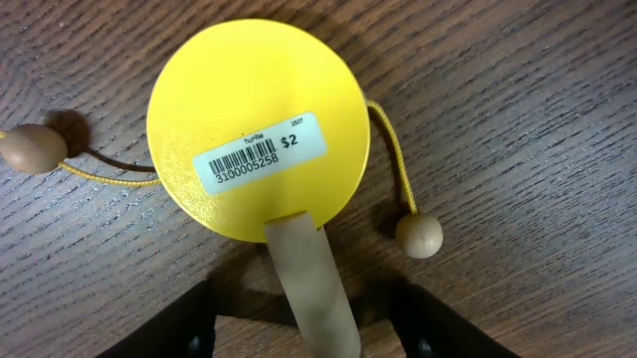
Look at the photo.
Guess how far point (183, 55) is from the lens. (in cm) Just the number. 6.7
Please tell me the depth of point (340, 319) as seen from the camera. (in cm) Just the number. 8.3
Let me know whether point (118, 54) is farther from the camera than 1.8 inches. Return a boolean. True
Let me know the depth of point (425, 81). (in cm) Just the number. 7.8
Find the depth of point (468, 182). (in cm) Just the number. 8.6
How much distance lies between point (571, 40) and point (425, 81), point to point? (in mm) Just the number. 35
